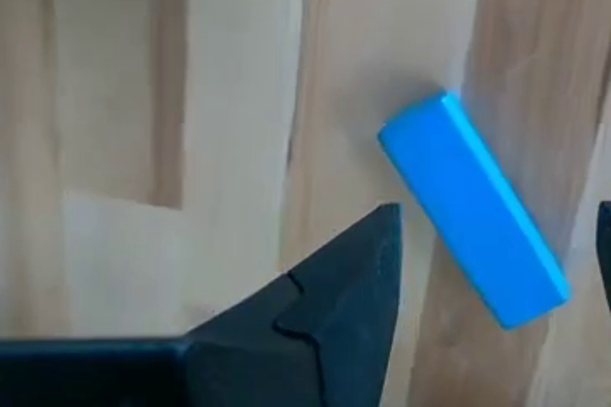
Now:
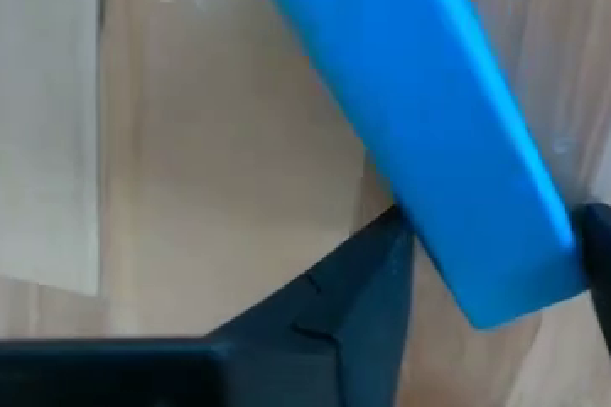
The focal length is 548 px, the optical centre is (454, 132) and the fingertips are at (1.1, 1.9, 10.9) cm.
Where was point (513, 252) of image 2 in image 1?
[526, 277]
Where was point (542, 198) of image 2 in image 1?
[538, 254]
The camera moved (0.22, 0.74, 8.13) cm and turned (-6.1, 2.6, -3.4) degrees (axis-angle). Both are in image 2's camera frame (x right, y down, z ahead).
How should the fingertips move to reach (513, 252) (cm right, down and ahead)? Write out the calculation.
Match in image 1: (526, 277)
Lens distortion: small
Corrected for the turn = (526, 277) rotated by (6.1, -2.6, 3.4) degrees = (493, 219)
Parallax in y = 219 - 252 = -33 px
Pixels from centre = 219 - 132 = 87 px
Depth = (focal length * move down - pixels from centre * move ahead) / parallax = (548 * 0.74 - 87 * 8.13) / (-33) = (405.52 - 707.31) / (-33) = -301.79 / (-33) = 9.1 cm
Right of the camera = (x - centre x) * depth / focal length = (513 - 454) * 9.1 / 548 = 1.0 cm
Down from the camera = (y - centre y) * depth / focal length = (252 - 132) * 9.1 / 548 = 2.0 cm
Offset = (right, down, depth) - fingertips = (1.0, 2.0, 9.1) - (1.1, 1.9, 10.9) = (-0.1, 0.1, -1.8) cm
If I closed now, would that point be between the fingertips? yes
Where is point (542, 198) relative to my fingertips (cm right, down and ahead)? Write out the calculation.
Match in image 1: (538, 254)
Lens distortion: small
Corrected for the turn = (538, 254) rotated by (6.1, -2.6, 3.4) degrees = (506, 197)
Parallax in x = 506 - 542 = -36 px
Pixels from centre = 506 - 454 = 52 px
Depth = (focal length * move right - pixels from centre * move ahead) / parallax = (548 * 0.22 - 52 * 8.13) / (-36) = (120.56 - 422.76) / (-36) = -302.2 / (-36) = 8.4 cm
Right of the camera = (x - centre x) * depth / focal length = (542 - 454) * 8.4 / 548 = 1.3 cm
Down from the camera = (y - centre y) * depth / focal length = (198 - 132) * 8.4 / 548 = 1.0 cm
Offset = (right, down, depth) - fingertips = (1.3, 1.0, 8.4) - (1.1, 1.9, 10.9) = (0.2, -0.9, -2.5) cm
If I closed now, would that point be between the fingertips? maybe
